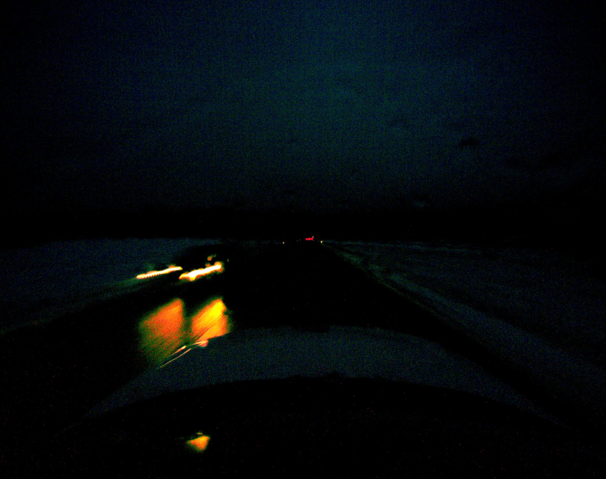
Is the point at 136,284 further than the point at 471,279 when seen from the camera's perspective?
No

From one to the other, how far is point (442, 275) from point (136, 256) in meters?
21.9

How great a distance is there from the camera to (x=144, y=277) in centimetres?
1134

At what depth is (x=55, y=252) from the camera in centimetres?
2069

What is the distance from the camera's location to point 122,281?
10.3m

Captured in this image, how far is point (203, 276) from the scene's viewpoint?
8050mm

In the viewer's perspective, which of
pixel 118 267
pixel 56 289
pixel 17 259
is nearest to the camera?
pixel 56 289

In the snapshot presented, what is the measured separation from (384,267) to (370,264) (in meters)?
0.85

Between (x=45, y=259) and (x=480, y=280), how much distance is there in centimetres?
2657

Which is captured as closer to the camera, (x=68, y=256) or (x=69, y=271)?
(x=69, y=271)

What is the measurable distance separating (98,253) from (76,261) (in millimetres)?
7255

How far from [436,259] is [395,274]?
18237 mm

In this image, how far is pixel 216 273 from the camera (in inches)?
323

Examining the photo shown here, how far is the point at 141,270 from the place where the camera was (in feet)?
42.1

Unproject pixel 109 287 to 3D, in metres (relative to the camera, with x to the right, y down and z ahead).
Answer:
(-7.55, 1.86, 9.26)

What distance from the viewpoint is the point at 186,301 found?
7.81m

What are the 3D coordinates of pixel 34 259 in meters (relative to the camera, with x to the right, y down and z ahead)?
(-17.14, 1.29, 15.25)

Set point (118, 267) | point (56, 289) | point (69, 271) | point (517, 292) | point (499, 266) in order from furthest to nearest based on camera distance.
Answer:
1. point (499, 266)
2. point (118, 267)
3. point (69, 271)
4. point (517, 292)
5. point (56, 289)

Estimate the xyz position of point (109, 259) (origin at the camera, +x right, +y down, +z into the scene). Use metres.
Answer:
(-12.61, 1.31, 15.49)

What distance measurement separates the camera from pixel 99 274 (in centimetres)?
1084

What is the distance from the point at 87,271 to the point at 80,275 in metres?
1.00

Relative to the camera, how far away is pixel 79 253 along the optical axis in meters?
20.7
